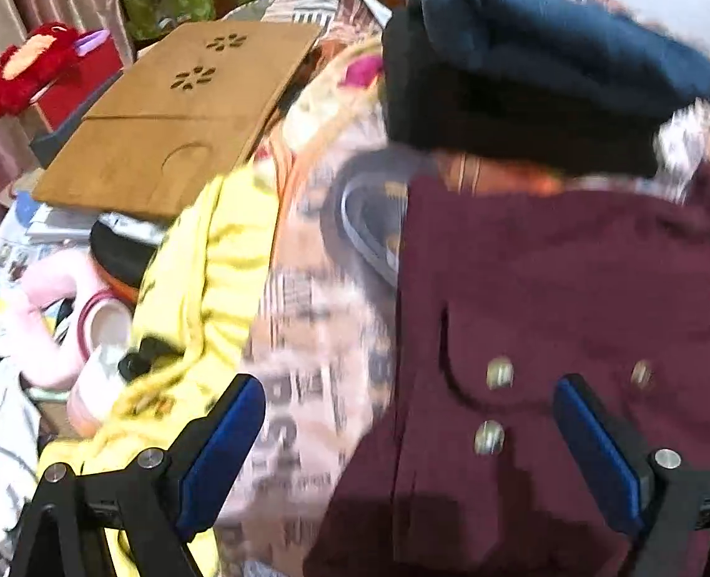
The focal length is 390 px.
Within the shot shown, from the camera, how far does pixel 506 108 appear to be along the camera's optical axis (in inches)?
9.28

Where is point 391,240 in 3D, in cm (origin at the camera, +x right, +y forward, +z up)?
(2.2, 22.5, 2.9)

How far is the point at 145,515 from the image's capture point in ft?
0.182

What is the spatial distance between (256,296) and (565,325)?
18.4cm

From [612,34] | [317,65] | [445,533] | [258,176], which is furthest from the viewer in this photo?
[317,65]

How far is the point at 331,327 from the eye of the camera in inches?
8.22

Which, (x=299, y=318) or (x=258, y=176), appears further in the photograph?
(x=258, y=176)

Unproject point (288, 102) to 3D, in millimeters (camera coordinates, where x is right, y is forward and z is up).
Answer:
(-111, 543, 284)

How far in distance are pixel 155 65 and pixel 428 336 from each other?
0.671 m

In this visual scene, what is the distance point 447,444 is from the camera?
15.1 cm

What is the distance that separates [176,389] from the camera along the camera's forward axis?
0.257 meters

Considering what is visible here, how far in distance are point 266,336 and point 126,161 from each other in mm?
371

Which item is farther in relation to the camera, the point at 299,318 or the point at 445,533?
the point at 299,318

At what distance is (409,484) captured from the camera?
0.144 meters

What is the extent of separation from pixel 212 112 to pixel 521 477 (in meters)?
0.526

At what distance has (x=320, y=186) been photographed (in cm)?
23.9

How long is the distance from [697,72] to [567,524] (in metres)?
0.303

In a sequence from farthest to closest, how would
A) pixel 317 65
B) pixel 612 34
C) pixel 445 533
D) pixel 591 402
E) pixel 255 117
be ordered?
1. pixel 317 65
2. pixel 255 117
3. pixel 612 34
4. pixel 445 533
5. pixel 591 402

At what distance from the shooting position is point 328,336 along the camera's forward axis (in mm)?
207

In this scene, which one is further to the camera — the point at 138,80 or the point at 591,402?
the point at 138,80

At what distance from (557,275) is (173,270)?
0.863ft

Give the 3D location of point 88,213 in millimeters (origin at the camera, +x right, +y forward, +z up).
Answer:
(-344, 398, 89)

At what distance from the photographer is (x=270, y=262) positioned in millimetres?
230
